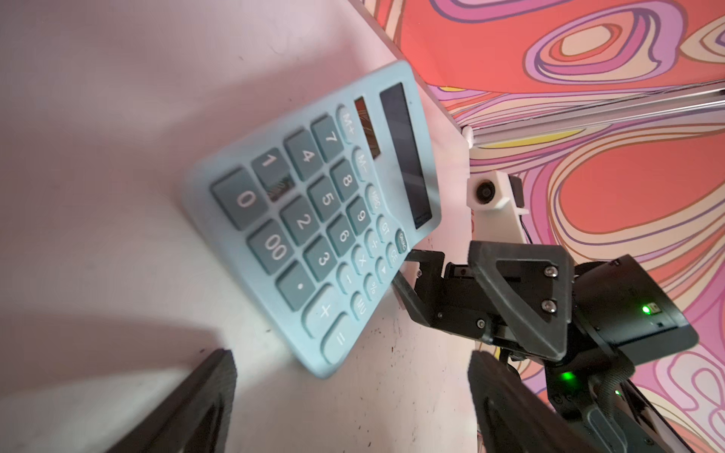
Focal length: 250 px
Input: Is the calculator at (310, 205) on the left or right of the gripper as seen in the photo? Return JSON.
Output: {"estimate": "left"}
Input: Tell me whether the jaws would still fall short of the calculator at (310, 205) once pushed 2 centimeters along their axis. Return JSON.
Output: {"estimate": true}
